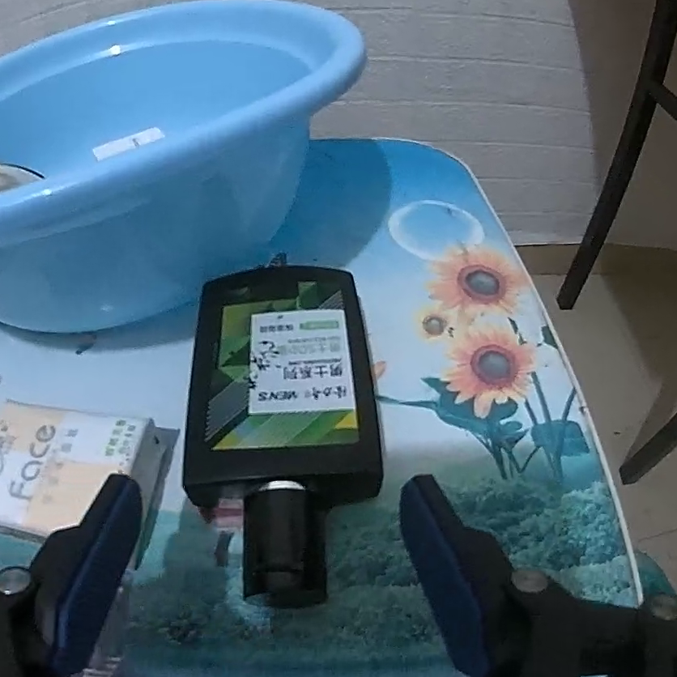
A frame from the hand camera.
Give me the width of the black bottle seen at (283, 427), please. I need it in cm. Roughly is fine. 6cm
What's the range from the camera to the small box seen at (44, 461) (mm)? 147mm
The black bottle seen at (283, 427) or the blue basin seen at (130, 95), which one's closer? the black bottle
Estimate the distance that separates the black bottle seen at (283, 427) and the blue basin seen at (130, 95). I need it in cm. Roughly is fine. 26cm
